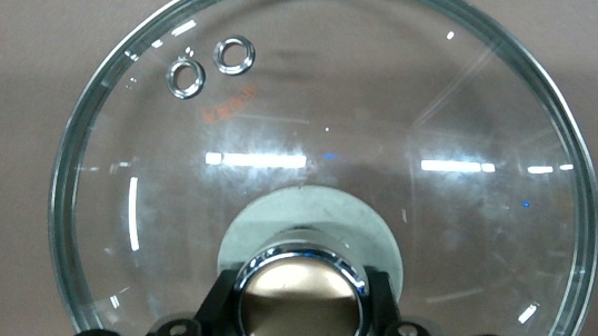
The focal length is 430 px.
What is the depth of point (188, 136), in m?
0.207
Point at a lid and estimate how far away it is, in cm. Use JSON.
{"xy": [348, 78], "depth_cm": 20.3}
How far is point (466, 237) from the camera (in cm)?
21.3
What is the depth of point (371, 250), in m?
0.158
